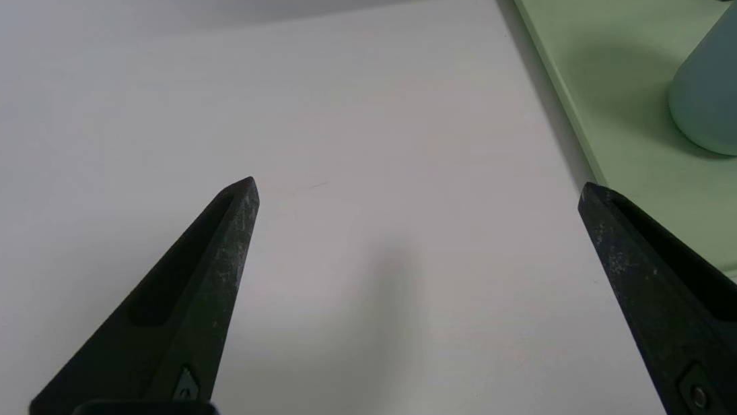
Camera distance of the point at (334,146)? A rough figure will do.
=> 0.25 meters
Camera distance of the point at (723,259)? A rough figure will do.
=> 0.21 meters
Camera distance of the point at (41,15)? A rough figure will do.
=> 0.31 meters
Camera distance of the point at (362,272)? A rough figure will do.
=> 0.22 meters
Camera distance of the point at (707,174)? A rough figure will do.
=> 0.23 meters
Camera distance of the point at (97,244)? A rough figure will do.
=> 0.23 meters
